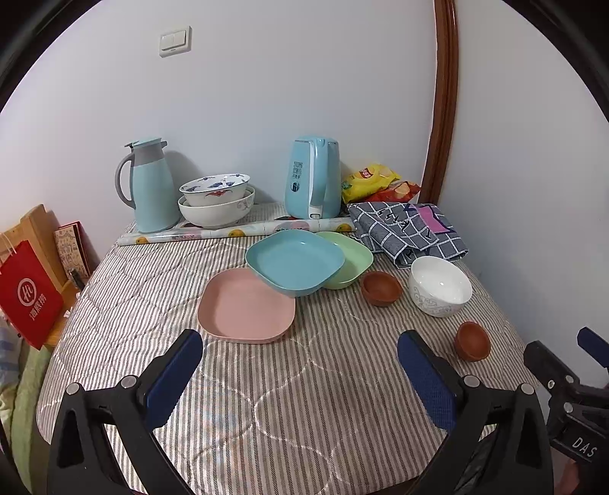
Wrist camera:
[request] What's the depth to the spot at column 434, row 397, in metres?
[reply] 0.068 meters
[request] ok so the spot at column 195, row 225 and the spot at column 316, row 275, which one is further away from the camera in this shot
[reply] the spot at column 195, row 225
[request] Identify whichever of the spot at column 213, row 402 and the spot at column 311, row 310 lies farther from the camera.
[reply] the spot at column 311, row 310
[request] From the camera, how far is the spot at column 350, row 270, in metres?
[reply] 0.444 meters
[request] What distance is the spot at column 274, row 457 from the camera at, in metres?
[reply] 0.189 meters
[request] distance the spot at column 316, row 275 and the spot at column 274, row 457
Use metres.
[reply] 0.269 meters
